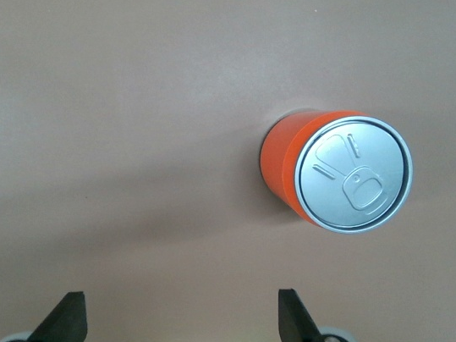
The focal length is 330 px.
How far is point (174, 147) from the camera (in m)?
0.626
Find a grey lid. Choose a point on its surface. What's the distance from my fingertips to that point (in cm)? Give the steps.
Where the fingertips would meet: at (182, 295), depth ≈ 16.4 cm
Grey lid: at (353, 174), depth ≈ 45.1 cm
Ahead = object depth - fingertip depth = 45.1 - 16.4 = 28.7 cm
Right of the fingertips ≈ 21.7 cm
Down from the fingertips ≈ -6.1 cm
Distance = √(ahead² + right² + down²) = √(28.7² + 21.7² + (-6.1)²) = 36.5 cm
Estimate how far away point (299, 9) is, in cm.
58.4
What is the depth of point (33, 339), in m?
0.126
